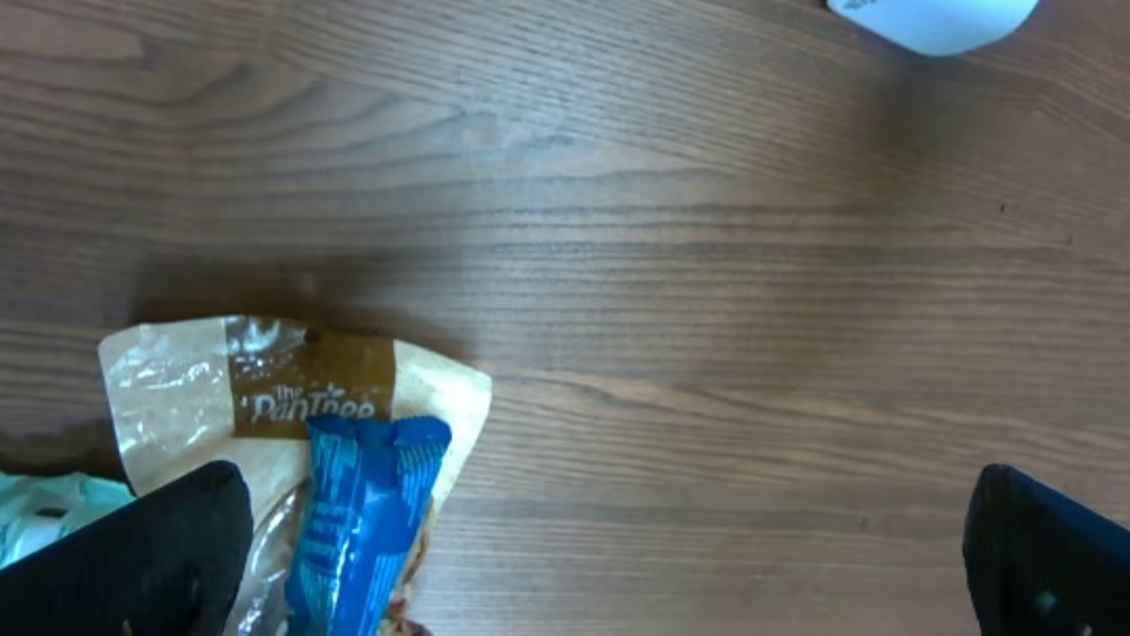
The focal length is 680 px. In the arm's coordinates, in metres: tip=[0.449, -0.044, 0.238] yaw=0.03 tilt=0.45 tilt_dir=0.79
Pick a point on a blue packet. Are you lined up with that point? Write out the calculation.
Blue packet: pixel (377, 457)
Spot straight below the gripper: (425, 256)
Gap right in the image ≈ -0.026 m
Gap up in the image ≈ -0.068 m
Image right, in the arm's axes = (cos(yaw), sin(yaw)) = (cos(0.03), sin(0.03)) = (1.000, 0.030)
Image up, in the arm's axes = (-sin(yaw), cos(yaw)) = (-0.030, 1.000)
Move = gap right · image right + gap up · image up = -0.026 · (1.000, 0.030) + (-0.068) · (-0.030, 1.000) = (-0.024, -0.069) m
New position = tip + move = (0.449, -0.044) + (-0.024, -0.069) = (0.425, -0.113) m
Length of the move = √((-0.024)² + (-0.069)²) = 0.073 m
Lined up (within 0.02 m)? 0.073 ≥ 0.02, so no
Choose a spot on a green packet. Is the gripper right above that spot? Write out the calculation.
Green packet: pixel (15, 513)
Spot straight below the gripper: (425, 256)
Gap right in the image ≈ -0.159 m
Gap up in the image ≈ -0.090 m
Image right, in the arm's axes = (cos(yaw), sin(yaw)) = (cos(0.03), sin(0.03)) = (1.000, 0.030)
Image up, in the arm's axes = (-sin(yaw), cos(yaw)) = (-0.030, 1.000)
Move = gap right · image right + gap up · image up = -0.159 · (1.000, 0.030) + (-0.090) · (-0.030, 1.000) = (-0.156, -0.095) m
New position = tip + move = (0.449, -0.044) + (-0.156, -0.095) = (0.293, -0.139) m
Length of the move = √((-0.156)² + (-0.095)²) = 0.183 m
Lined up (within 0.02 m)? 0.183 ≥ 0.02, so no
